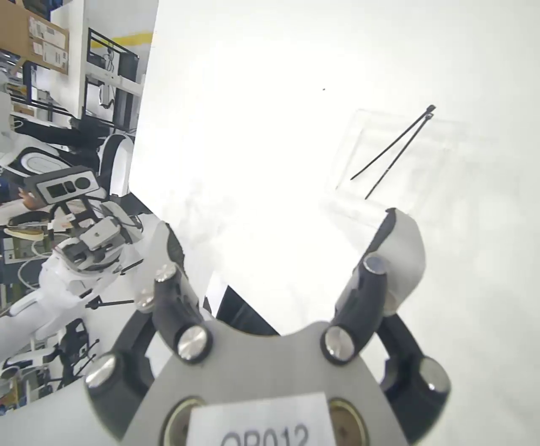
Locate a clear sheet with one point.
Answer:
(439, 160)

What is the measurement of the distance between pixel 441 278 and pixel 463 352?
72 mm

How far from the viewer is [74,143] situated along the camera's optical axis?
187.3 centimetres

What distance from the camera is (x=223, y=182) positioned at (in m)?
0.37

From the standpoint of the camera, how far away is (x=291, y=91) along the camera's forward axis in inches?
11.15

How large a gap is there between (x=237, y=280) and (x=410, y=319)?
0.26 m

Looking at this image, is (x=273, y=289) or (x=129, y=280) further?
(x=129, y=280)

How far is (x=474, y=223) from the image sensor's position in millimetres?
179

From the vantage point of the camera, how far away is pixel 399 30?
0.21 m

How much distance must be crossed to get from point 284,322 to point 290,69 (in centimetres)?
38.5

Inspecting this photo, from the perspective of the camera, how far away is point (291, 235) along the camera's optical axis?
0.947 feet

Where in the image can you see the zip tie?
(391, 144)

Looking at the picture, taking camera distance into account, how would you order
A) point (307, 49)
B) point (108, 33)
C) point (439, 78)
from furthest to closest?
1. point (108, 33)
2. point (307, 49)
3. point (439, 78)

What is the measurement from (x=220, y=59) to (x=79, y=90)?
1.32 meters

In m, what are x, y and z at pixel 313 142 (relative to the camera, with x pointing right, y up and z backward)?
(0.057, 0.098, -0.268)

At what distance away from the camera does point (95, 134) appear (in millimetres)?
2026

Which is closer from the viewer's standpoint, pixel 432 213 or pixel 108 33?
pixel 432 213

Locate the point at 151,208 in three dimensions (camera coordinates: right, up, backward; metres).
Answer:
(-0.345, 0.011, -0.531)

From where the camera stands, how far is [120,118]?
6.551 ft
